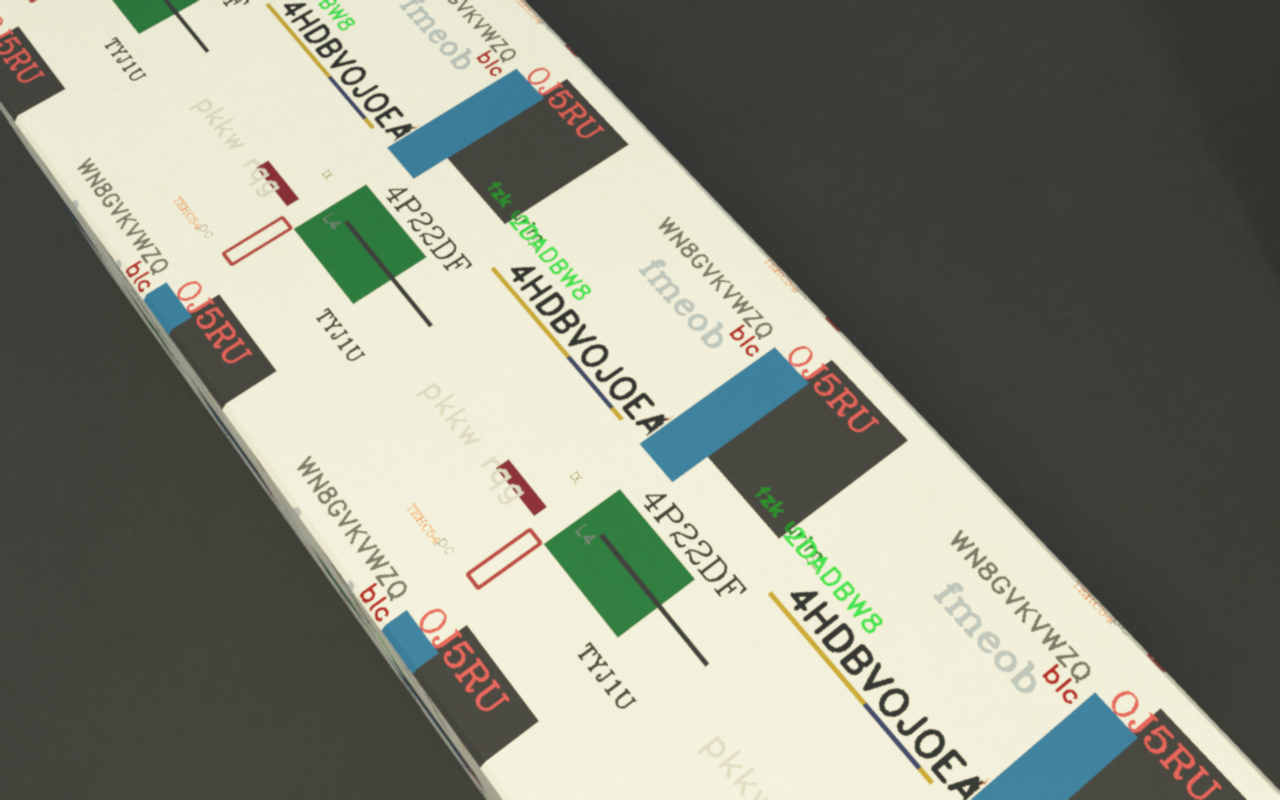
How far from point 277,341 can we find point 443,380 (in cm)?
2.3

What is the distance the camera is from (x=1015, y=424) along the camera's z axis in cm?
26.3

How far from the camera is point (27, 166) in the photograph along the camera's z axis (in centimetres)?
29.0

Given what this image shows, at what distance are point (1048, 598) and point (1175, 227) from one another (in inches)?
5.35

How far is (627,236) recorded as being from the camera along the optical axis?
195 millimetres

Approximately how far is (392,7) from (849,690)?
119 millimetres

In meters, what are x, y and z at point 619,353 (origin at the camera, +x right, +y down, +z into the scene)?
(-0.003, -0.006, 0.187)

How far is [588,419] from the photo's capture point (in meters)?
0.183

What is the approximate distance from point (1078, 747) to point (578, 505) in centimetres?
6.5

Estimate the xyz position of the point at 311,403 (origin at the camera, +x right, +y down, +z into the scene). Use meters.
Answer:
(-0.042, 0.000, 0.184)

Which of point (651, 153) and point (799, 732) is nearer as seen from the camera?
point (799, 732)

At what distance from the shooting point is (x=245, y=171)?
0.655 feet

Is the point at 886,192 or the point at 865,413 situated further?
the point at 886,192

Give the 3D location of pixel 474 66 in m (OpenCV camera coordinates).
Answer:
(-0.024, -0.048, 0.207)

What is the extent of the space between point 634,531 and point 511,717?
27mm

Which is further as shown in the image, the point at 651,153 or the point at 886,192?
the point at 886,192

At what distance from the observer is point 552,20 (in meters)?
0.305

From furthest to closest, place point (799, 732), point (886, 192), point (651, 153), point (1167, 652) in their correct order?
point (886, 192)
point (1167, 652)
point (651, 153)
point (799, 732)

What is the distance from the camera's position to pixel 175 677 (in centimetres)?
24.4

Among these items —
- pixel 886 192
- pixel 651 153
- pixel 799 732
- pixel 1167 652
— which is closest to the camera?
pixel 799 732

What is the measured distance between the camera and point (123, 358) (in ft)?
0.888

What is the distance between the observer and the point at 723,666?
16.9cm
